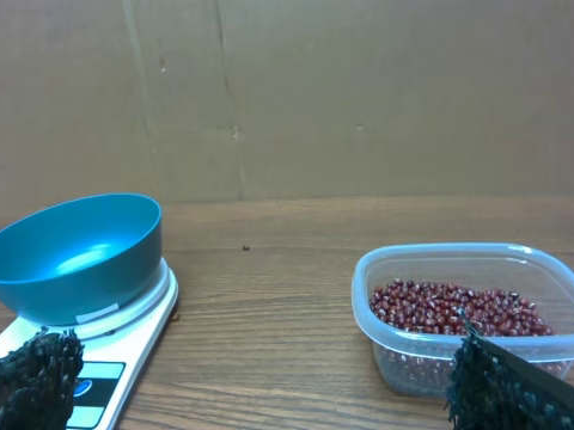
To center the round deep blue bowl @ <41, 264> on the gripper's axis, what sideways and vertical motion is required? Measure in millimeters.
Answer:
246 millimeters to the left, then 149 millimeters down.
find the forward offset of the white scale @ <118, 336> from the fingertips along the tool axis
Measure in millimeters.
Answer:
196 millimeters.
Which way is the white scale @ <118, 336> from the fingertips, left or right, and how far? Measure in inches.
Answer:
5.4 inches to the left.
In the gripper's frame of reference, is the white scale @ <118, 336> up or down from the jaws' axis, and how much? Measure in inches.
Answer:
6.8 inches down.
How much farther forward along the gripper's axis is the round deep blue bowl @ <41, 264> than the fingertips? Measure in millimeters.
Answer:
277 millimeters.
